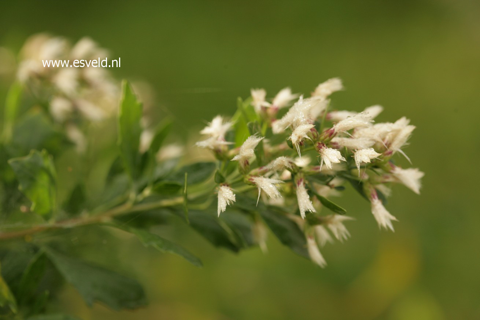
What's the overall length of the green leaf at (x=98, y=282), in cm? A rough figure will do. Leave out the unit. Answer: 4
Tell me the distance from the viewpoint to the green leaf at (x=98, y=282). [cm] A rough figure will do. Leave out the unit. Answer: 21
Give the true size of the small white flower at (x=300, y=114) along its longest axis. [cm] A rough figure will do. Leave out the unit. Answer: 2
Measure the fluffy white floret at (x=382, y=214) for me, longest side. [cm] A rough figure will do. Leave out the unit. Answer: 1
